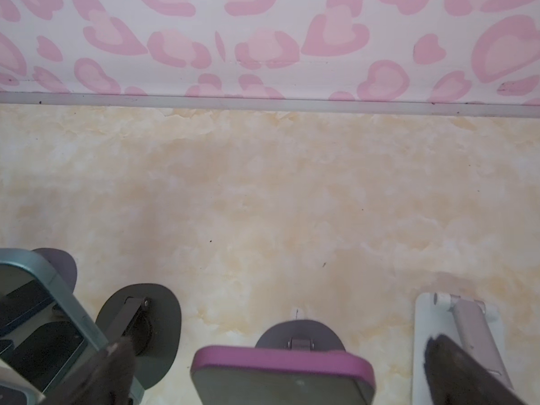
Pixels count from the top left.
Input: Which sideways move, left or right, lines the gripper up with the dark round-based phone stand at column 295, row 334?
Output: right
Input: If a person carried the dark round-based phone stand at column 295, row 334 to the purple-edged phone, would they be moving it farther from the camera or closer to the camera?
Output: closer
